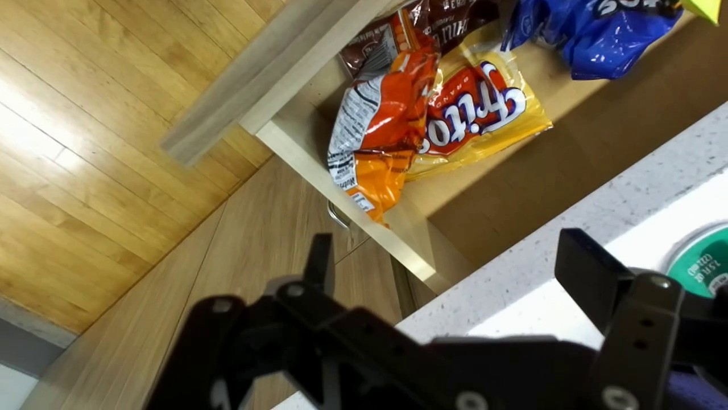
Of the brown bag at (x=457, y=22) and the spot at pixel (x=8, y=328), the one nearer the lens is the brown bag at (x=457, y=22).
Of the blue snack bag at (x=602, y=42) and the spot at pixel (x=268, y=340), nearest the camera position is the spot at pixel (x=268, y=340).
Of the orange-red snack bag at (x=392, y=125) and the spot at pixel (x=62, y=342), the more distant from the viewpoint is the spot at pixel (x=62, y=342).
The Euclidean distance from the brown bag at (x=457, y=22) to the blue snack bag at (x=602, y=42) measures 88 millimeters.
